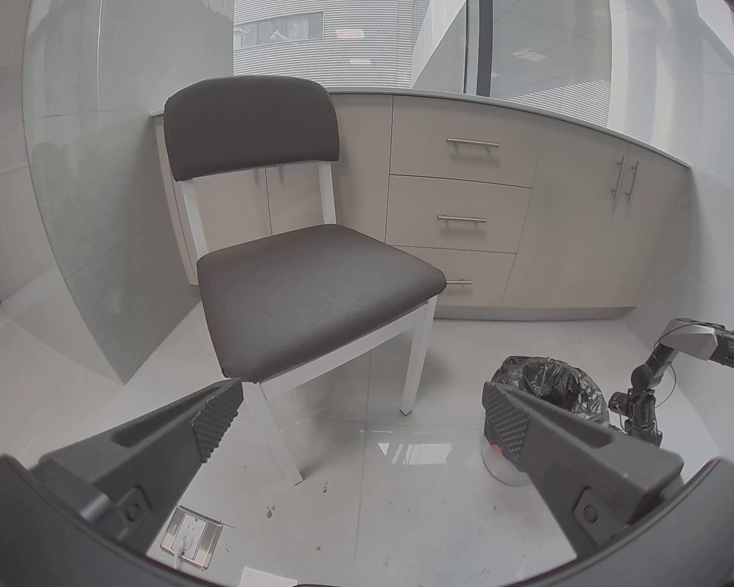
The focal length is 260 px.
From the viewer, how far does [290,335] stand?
0.300 m

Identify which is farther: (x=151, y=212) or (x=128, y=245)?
(x=151, y=212)

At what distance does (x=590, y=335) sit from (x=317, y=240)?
3.951 ft

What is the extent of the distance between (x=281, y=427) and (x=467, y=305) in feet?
2.406

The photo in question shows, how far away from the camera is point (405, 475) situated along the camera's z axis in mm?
553

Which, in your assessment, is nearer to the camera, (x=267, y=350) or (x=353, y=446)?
(x=267, y=350)

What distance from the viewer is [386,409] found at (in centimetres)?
70.8

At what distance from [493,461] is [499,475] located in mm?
39

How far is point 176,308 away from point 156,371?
0.273 m

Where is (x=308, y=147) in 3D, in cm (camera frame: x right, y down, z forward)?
(-13.4, -33.6, 53.0)

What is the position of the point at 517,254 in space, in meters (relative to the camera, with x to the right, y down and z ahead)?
(0.514, -0.121, 0.805)

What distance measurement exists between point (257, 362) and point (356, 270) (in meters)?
0.227

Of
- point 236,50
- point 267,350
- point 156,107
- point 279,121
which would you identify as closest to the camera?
point 267,350

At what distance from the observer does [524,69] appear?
2.534 ft

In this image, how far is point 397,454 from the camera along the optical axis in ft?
1.959

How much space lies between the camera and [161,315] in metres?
0.798

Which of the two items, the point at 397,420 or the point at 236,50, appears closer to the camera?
the point at 397,420

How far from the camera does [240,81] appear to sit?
37.8cm

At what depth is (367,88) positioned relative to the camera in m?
0.550

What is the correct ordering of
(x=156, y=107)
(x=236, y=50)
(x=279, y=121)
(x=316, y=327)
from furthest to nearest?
(x=236, y=50)
(x=156, y=107)
(x=279, y=121)
(x=316, y=327)

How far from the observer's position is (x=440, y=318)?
1051 mm

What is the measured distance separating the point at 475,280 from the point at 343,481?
0.728 m

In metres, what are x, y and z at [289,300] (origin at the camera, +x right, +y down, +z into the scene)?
(-0.108, 0.011, 0.358)
